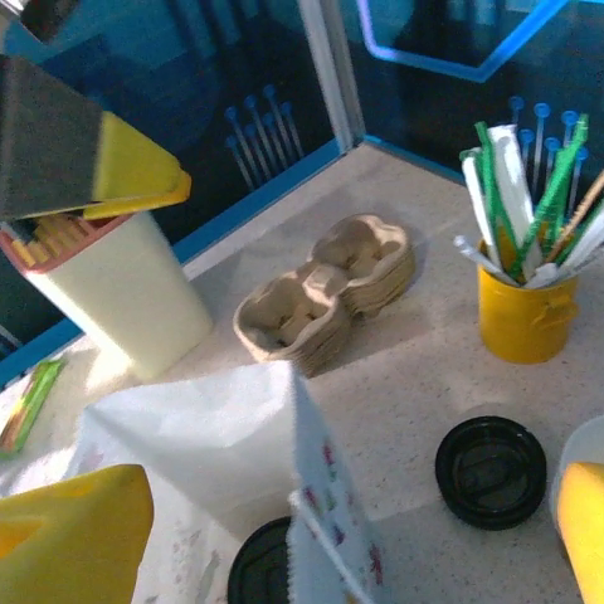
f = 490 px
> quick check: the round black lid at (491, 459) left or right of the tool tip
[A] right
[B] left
[A] right
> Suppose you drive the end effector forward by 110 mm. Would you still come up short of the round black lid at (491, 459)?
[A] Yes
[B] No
[A] Yes
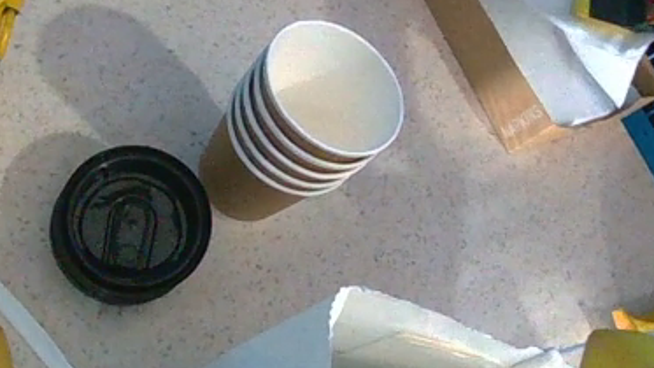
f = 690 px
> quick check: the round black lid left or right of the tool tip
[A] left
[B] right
[A] left
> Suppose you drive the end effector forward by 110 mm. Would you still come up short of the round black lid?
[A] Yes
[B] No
[A] Yes
